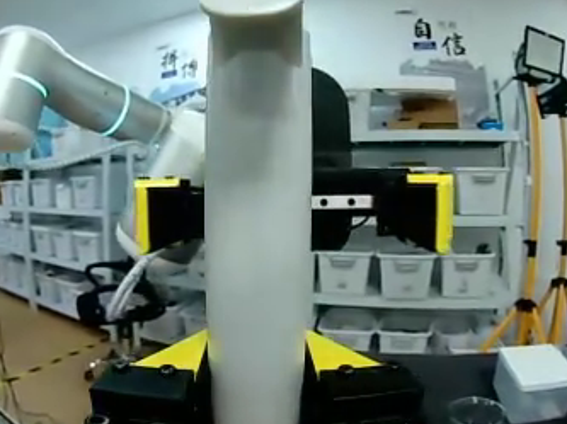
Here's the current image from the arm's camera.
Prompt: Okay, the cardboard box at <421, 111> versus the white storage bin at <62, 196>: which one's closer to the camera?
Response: Of the cardboard box at <421, 111> and the white storage bin at <62, 196>, the shallower in depth is the cardboard box.

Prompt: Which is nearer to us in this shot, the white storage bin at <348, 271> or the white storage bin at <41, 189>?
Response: From the camera's viewpoint, the closer of the white storage bin at <348, 271> and the white storage bin at <41, 189> is the white storage bin at <348, 271>.

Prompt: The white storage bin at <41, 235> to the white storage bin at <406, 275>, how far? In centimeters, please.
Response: Measured in 3D, the distance from the white storage bin at <41, 235> to the white storage bin at <406, 275> is 283.8 centimeters.

